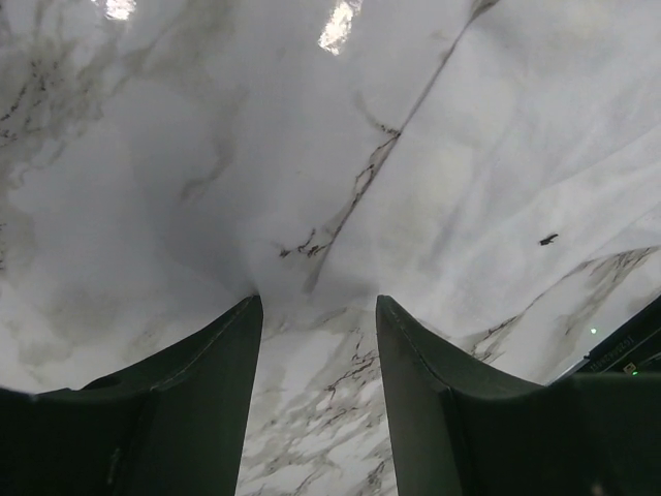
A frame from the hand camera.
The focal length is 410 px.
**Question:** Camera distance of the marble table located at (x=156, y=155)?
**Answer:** 10.8 cm.

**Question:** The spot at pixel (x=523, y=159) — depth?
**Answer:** 14.1 cm.

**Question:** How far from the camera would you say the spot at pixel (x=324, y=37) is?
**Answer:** 10.0 cm.

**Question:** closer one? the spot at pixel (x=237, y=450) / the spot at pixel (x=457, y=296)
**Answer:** The spot at pixel (x=237, y=450).

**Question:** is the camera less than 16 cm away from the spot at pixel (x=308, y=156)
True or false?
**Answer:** True.

